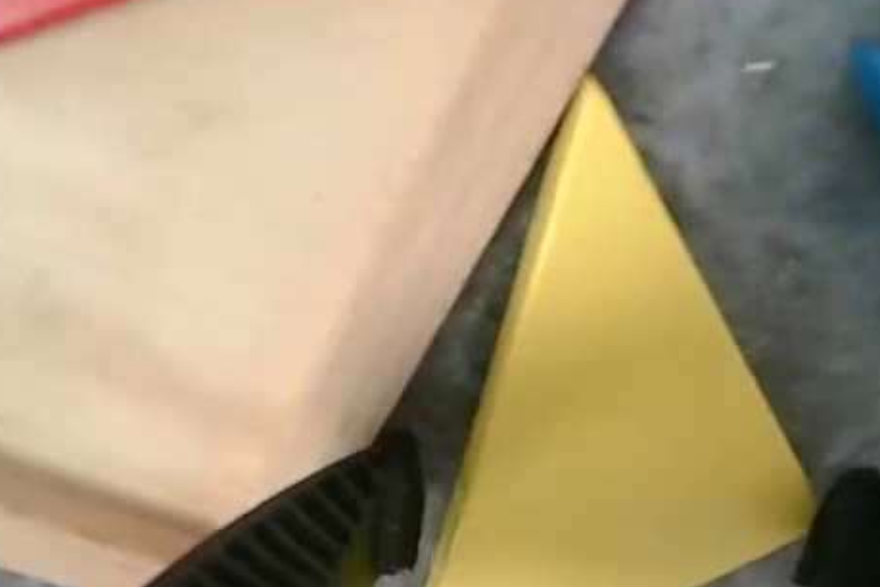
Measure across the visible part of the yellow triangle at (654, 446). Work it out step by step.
Actual size ≈ 4.7 cm
Edge pixels: (481, 397), (811, 492)
Apparent size = sqrt((811 - 481)^2 + (492 - 397)^2) = 343 px
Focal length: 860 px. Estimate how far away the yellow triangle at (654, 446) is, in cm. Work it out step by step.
Distance from the camera = focal length * actual size / apparent size = 860 * 4.7 / 343 = 11.8 cm
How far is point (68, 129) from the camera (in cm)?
10.3
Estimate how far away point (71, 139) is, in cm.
10.3
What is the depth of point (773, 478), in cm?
11.5
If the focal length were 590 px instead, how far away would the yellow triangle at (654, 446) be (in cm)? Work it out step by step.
Distance from the camera = focal length * actual size / apparent size = 590 * 4.7 / 343 = 8.1 cm
